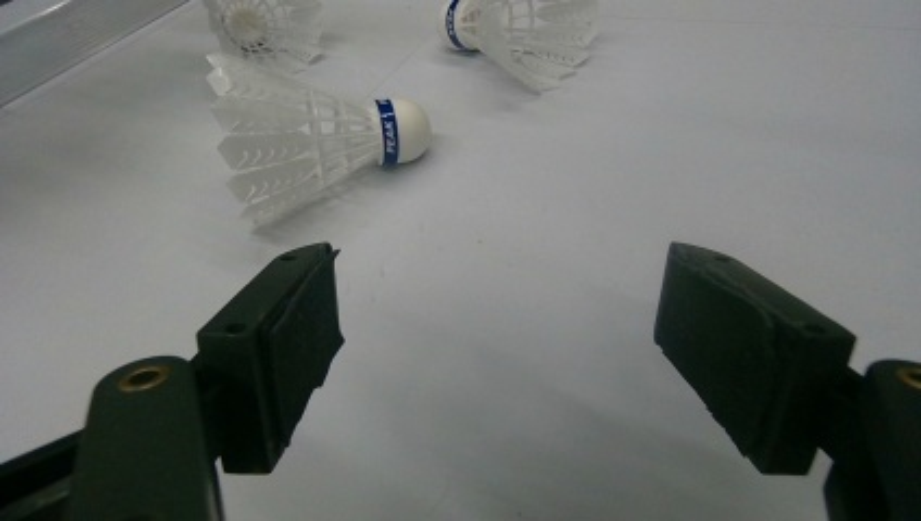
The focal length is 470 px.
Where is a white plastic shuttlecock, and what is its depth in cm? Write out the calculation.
Position in the image: (533, 35)
Endpoints: (448, 45), (589, 45)
Apparent size = 589 - 448 = 141 px
Actual size ≈ 7.3 cm
Depth = focal length * actual size / apparent size = 470 * 7.3 / 141 = 24.3 cm
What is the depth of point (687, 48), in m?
0.226
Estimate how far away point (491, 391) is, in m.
0.128
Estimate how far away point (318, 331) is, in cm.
8.7
